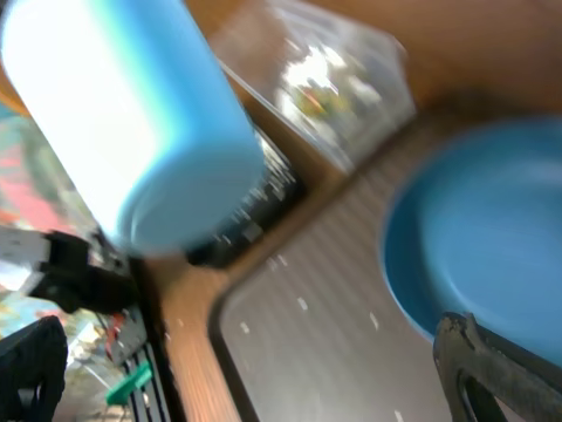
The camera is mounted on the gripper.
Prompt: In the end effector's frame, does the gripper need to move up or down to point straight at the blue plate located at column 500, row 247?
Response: Go down.

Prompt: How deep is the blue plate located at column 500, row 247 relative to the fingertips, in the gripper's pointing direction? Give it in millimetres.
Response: I'd say 210 mm.

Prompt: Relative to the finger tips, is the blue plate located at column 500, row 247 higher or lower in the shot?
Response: The blue plate located at column 500, row 247 is higher in the shot.

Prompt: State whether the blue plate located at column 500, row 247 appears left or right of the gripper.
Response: Should be right.

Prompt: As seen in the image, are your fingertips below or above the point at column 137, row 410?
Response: The fingertips appear above the point at column 137, row 410 in the image.

